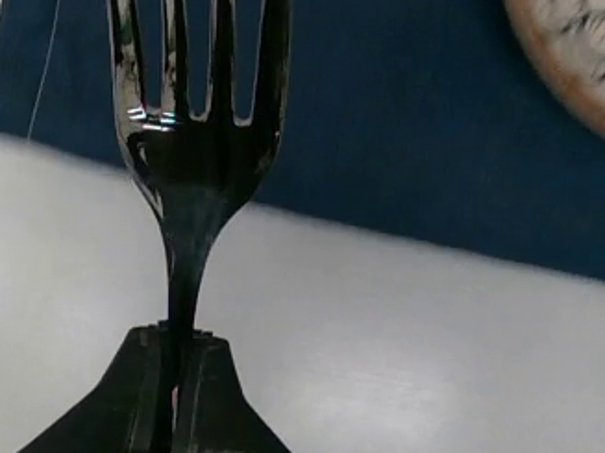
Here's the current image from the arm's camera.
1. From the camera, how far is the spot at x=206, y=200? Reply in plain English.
13.8 cm or so.
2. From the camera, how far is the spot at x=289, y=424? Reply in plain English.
33.2 cm or so.
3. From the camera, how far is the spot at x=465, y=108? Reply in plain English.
31.0 cm or so.
